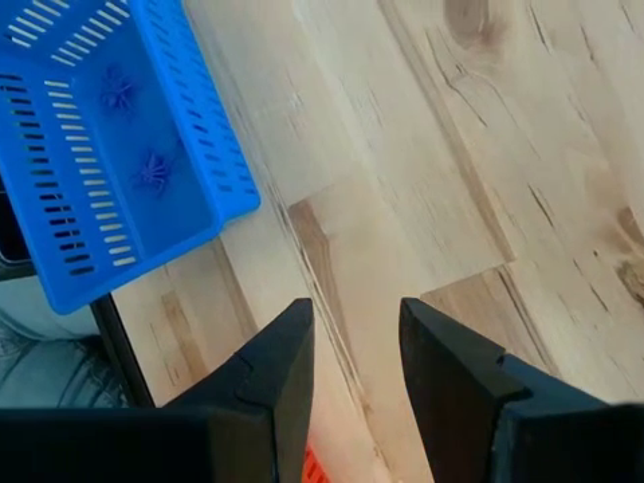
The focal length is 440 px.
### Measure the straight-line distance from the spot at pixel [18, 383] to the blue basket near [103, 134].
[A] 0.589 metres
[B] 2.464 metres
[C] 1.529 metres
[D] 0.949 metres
[A]

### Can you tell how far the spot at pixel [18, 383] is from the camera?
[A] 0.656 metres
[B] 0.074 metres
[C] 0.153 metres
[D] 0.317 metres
[A]

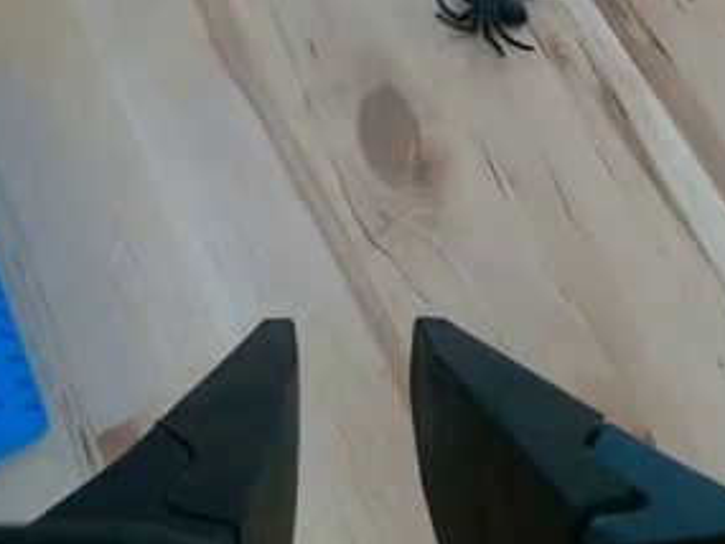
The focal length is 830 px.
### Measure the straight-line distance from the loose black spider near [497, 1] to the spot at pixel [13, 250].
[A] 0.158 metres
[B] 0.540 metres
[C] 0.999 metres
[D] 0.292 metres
[A]

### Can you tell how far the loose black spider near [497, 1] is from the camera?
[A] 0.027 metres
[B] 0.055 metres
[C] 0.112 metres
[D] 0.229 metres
[D]

